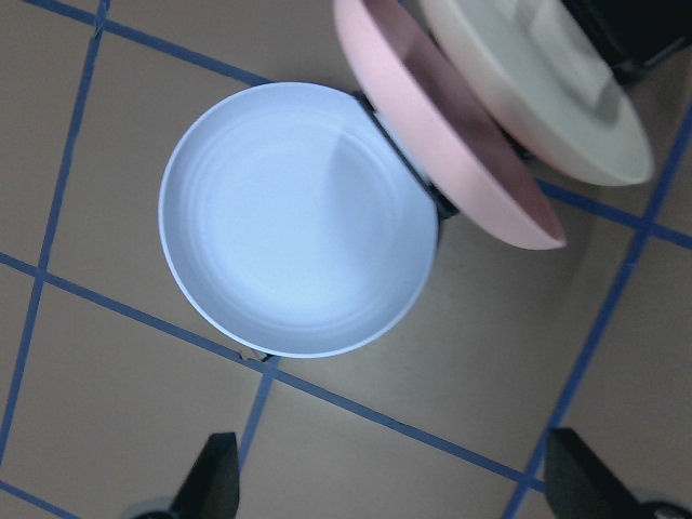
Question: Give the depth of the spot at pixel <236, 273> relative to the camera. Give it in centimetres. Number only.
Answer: 39.8

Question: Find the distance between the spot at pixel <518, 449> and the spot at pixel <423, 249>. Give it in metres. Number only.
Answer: 0.202

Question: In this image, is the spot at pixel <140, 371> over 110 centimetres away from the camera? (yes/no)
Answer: No.

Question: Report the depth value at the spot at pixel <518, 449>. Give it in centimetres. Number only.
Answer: 43.4

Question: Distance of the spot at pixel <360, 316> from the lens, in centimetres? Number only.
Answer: 39.3

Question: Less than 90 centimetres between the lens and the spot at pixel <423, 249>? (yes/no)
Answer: Yes.

